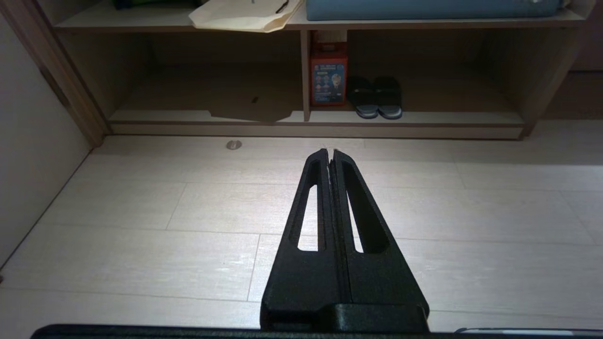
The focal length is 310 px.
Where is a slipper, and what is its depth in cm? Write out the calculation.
Position in the image: (361, 91)
Endpoints: (348, 99), (375, 95)
Apparent size = √((375 - 348)² + (99 - 95)²) = 27 px
Real size ≈ 10.6 cm
Distance from the camera = focal length × real size / apparent size = 310 × 10.6 / 27 = 121.7 cm
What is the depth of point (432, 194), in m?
0.970
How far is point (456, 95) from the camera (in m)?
1.228
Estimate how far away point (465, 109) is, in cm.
116.3
